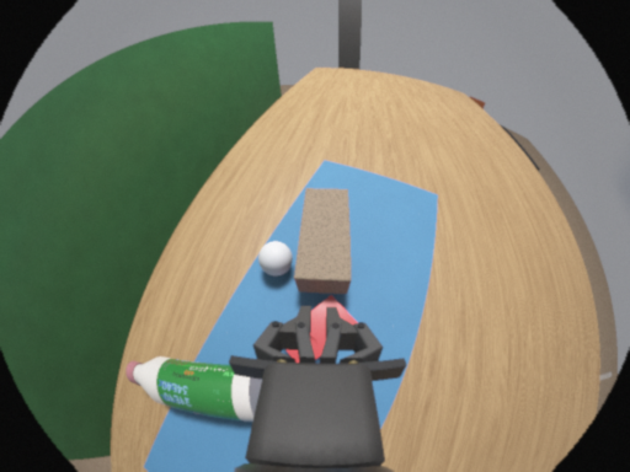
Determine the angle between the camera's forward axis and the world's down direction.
34°
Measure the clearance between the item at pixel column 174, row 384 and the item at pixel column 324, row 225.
0.093 meters
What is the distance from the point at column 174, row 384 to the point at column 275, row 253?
0.173 meters
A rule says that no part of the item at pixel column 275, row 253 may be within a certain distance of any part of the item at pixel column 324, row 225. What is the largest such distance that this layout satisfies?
0.009 meters
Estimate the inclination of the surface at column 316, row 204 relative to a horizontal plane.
0°
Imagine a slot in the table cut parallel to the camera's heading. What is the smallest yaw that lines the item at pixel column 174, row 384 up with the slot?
87°
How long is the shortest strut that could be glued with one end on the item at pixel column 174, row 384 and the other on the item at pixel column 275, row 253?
0.101 meters
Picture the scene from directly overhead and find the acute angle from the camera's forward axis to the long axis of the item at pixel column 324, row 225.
7°
